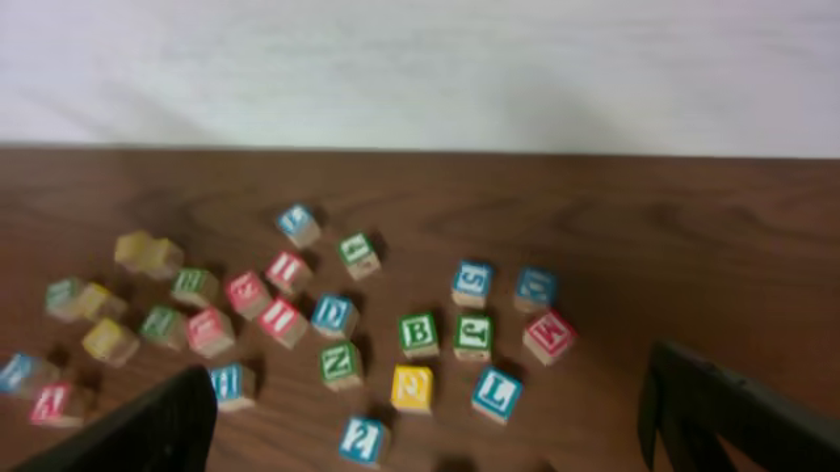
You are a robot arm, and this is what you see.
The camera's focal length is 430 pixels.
For the yellow cube at [412, 378] and the yellow block at [100, 341], whose distance to the camera is larger?
The yellow block.

Can I get the width of the yellow cube at [412, 378] (mm)?
Somewhere near 32 millimetres.

The green-lettered cube at [418, 333]: how wide (mm)?
roughly 30 millimetres

What's the distance between the yellow block at [100, 341] and the yellow cube at [412, 378] (mm)?
About 306 millimetres.

